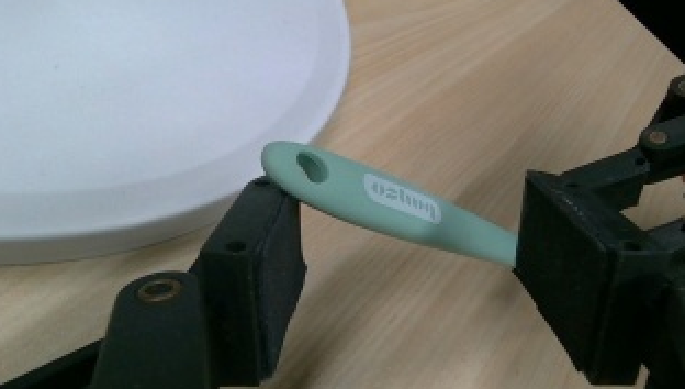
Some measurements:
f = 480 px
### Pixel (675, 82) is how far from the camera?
approx. 6.0 in

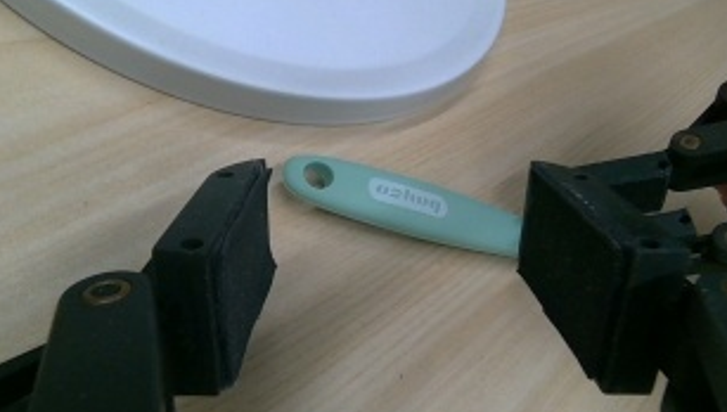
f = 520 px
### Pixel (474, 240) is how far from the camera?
approx. 5.8 in

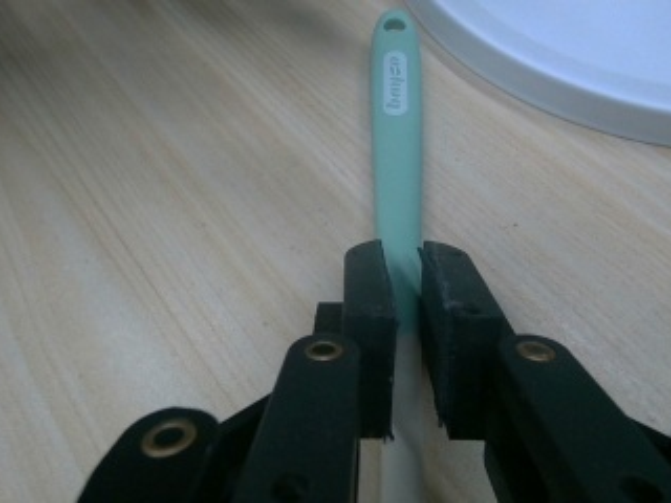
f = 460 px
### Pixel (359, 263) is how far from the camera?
approx. 3.5 in

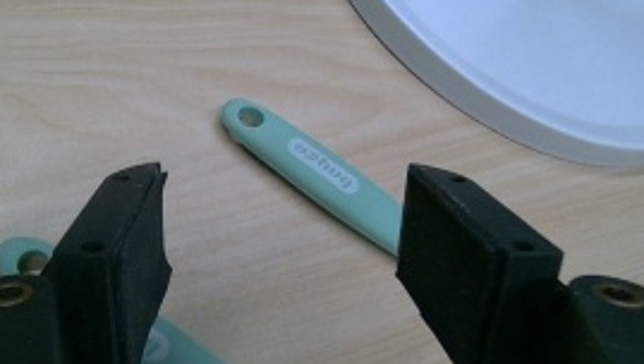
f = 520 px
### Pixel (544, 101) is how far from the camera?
approx. 8.4 in

